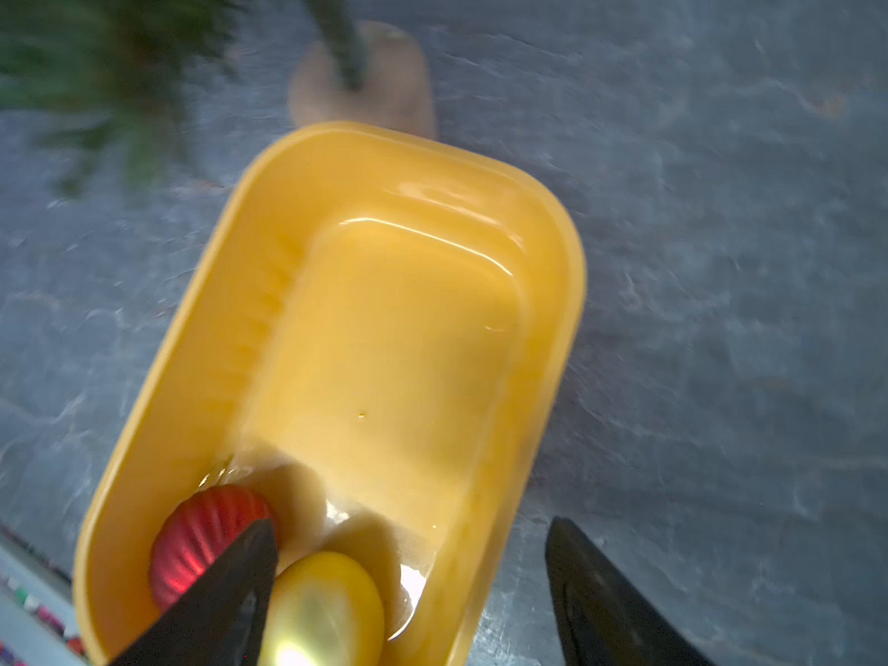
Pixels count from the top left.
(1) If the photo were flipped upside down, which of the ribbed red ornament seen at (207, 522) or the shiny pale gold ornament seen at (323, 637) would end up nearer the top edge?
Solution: the shiny pale gold ornament
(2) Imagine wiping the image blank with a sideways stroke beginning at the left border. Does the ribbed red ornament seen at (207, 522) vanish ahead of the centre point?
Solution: yes
